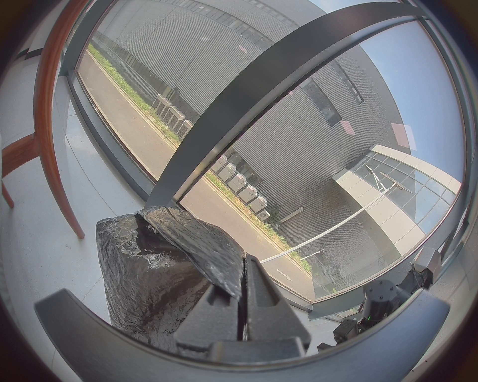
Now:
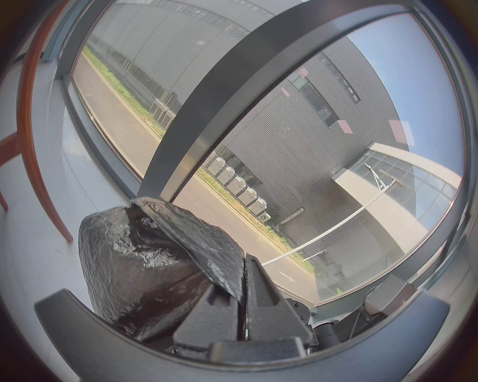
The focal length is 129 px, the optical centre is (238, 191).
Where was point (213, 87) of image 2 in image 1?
[230, 102]
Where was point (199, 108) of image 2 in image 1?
[216, 121]
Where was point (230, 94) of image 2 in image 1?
[246, 109]
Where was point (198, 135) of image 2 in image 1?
[213, 146]
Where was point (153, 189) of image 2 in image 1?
[167, 191]
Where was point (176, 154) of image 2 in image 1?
[192, 161]
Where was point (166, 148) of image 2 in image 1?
[182, 155]
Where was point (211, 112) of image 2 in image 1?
[227, 125]
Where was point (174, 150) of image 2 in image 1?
[190, 157]
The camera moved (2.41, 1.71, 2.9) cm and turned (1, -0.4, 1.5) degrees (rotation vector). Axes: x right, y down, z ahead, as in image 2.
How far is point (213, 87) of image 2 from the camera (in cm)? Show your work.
Match in image 1: (230, 102)
Lens distortion: too large to triangulate
Estimated depth: about 17.5 cm
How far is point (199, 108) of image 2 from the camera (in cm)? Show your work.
Match in image 1: (216, 121)
Lens distortion: too large to triangulate
Estimated depth: about 19.4 cm
